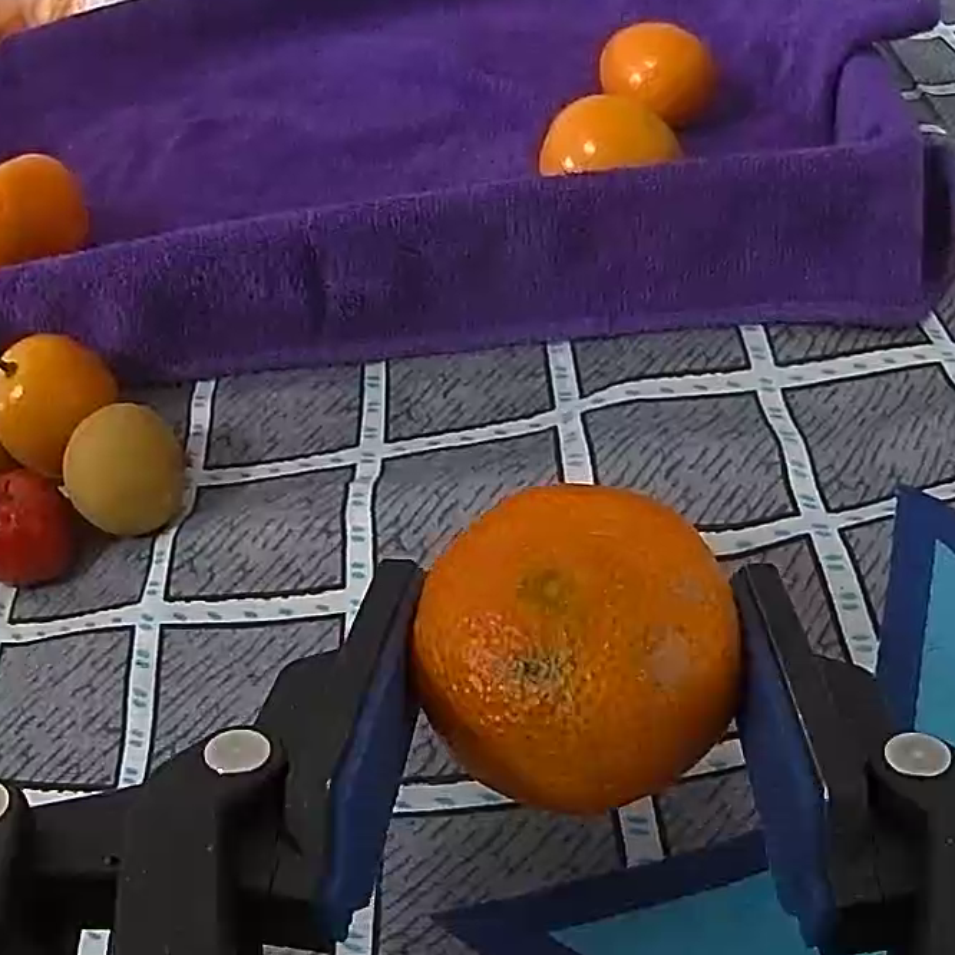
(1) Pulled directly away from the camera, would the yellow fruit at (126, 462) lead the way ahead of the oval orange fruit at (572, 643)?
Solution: yes
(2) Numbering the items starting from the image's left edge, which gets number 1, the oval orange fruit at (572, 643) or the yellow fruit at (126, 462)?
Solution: the yellow fruit
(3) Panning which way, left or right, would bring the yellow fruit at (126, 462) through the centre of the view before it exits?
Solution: left
